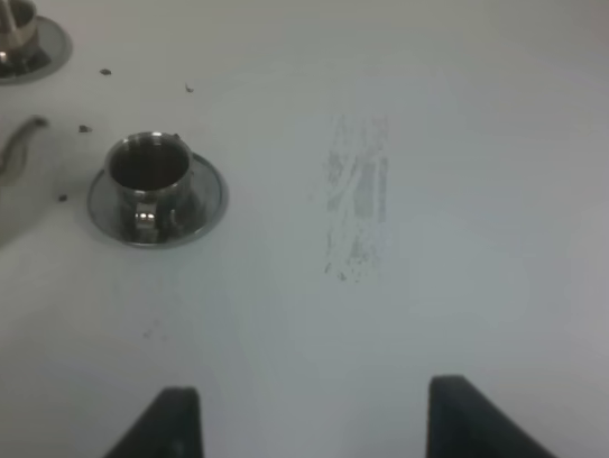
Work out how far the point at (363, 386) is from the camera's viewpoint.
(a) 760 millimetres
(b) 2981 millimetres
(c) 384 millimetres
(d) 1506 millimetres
c
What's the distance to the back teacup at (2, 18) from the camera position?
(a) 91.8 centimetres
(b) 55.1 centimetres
b
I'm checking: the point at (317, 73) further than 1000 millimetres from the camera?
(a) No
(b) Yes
a
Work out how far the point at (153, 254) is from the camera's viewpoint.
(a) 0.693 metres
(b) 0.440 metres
b
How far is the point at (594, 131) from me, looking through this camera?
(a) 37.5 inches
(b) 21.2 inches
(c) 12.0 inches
b
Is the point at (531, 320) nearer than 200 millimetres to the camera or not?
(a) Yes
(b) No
b
